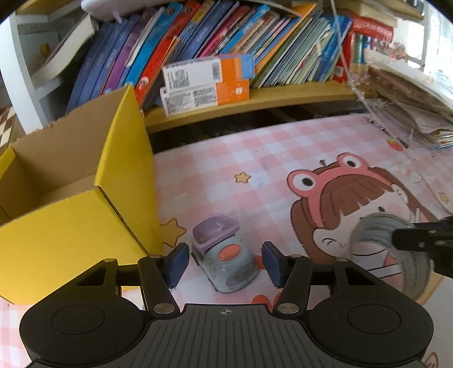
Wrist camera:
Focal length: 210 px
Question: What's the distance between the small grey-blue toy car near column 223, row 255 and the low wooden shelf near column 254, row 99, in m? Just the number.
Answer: 0.293

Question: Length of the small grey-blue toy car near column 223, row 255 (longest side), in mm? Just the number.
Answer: 62

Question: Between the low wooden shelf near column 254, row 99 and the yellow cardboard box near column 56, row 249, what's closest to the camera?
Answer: yellow cardboard box

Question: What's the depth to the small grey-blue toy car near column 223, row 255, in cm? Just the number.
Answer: 14.5

